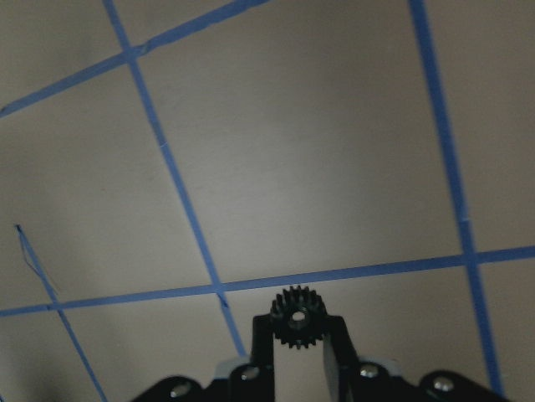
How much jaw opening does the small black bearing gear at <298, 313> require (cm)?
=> I'd say 2.2 cm.
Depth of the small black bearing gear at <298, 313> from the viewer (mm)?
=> 154 mm or so.
